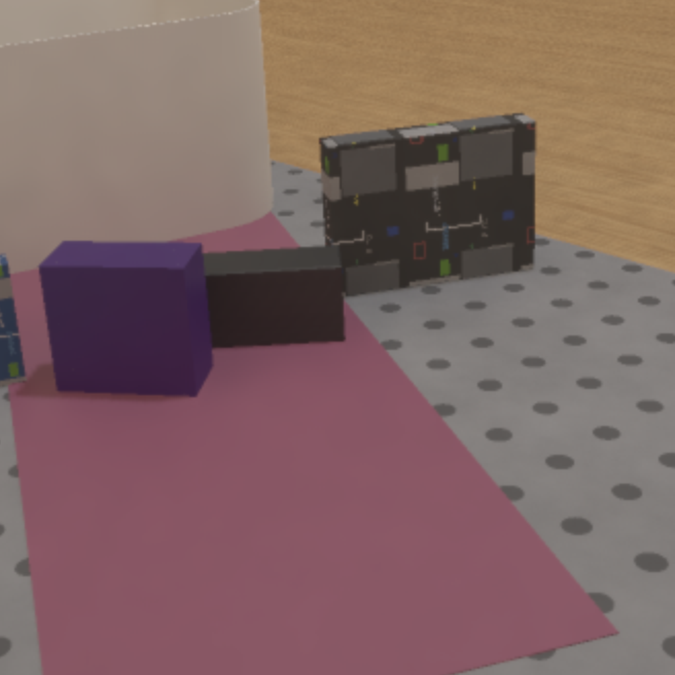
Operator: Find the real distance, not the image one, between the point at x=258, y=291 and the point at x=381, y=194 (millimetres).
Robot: ~108 millimeters.
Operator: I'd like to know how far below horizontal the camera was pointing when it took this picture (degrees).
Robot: ~25°.
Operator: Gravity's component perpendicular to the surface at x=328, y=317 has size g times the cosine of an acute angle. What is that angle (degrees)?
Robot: ~90°.
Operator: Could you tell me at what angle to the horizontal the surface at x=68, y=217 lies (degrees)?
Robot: ~90°.
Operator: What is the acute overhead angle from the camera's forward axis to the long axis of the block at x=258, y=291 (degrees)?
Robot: ~89°.
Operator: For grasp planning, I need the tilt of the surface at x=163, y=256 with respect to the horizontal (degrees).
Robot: ~0°.
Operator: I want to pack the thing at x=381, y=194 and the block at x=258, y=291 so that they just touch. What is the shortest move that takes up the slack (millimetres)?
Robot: ~29 millimeters.
